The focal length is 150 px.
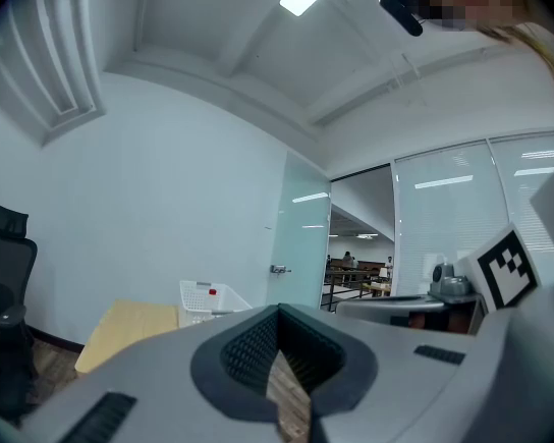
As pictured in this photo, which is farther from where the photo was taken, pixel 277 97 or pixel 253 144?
pixel 277 97

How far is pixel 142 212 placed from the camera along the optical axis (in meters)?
0.97

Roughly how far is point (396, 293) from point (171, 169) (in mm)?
2420

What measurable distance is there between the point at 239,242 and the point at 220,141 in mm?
1037

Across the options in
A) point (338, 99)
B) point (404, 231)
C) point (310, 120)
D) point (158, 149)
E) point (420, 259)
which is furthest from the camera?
point (310, 120)

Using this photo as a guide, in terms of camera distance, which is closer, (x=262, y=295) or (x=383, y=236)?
(x=262, y=295)

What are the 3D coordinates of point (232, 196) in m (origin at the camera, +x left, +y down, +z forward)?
(0.424, -0.246, 1.439)

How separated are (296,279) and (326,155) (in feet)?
6.89

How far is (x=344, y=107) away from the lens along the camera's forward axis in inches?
90.76

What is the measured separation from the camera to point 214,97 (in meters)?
1.52

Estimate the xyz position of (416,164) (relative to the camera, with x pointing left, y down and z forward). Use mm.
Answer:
(-1596, -679, 1367)

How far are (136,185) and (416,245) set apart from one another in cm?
258.2

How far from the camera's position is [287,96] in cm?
220.7

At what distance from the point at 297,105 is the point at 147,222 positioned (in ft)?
9.28

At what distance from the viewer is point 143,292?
90.3 cm

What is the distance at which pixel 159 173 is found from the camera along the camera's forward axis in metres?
1.07

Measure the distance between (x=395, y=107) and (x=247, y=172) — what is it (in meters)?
2.42

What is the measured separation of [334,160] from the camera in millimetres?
2361

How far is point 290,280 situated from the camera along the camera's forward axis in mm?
1669

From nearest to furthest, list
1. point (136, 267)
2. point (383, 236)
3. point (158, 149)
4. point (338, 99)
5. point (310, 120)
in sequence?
point (136, 267) → point (158, 149) → point (338, 99) → point (310, 120) → point (383, 236)

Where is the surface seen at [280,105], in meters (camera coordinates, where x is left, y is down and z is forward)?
(-0.054, -1.858, 2.146)

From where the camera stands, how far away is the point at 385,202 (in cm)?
352.3
